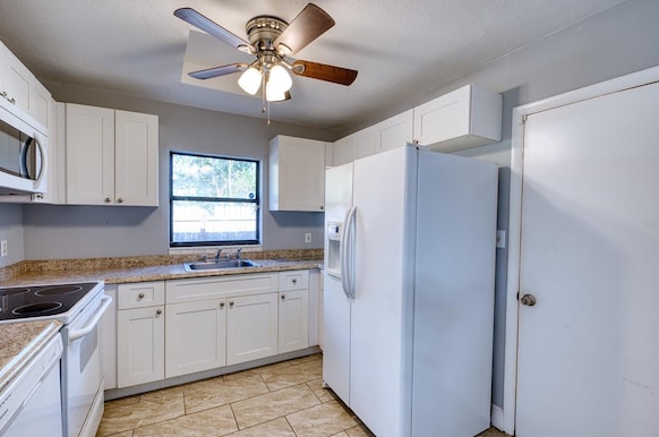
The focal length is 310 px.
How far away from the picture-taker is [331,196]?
2364mm

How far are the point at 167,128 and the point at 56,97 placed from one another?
0.82 metres

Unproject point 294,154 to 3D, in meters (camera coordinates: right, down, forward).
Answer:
(-0.37, -0.67, 3.26)

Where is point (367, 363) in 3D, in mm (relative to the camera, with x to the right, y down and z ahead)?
(238, 922, 1958)

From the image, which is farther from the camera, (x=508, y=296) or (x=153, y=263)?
(x=153, y=263)

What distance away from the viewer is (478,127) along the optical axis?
2009mm

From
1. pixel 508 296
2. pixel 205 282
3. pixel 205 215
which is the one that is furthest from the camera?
pixel 205 215

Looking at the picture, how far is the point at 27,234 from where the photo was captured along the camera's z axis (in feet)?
7.93

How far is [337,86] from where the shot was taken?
2606 millimetres

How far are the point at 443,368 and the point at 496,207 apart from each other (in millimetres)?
1066

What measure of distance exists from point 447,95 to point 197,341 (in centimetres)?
264

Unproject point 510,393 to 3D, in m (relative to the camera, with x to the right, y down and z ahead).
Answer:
(1.17, 1.13, 2.02)

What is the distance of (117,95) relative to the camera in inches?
106

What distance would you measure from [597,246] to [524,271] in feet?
1.32

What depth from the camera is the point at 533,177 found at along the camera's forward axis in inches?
76.3

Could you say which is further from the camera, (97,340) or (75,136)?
(75,136)

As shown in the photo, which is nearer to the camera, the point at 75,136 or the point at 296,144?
the point at 75,136

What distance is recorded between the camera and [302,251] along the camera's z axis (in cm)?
362

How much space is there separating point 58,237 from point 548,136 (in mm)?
3654

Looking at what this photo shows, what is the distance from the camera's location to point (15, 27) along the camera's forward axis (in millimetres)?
1757

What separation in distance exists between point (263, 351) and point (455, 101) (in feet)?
8.27

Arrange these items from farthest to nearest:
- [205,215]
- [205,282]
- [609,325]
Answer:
1. [205,215]
2. [205,282]
3. [609,325]

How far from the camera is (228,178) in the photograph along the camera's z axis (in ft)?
10.8
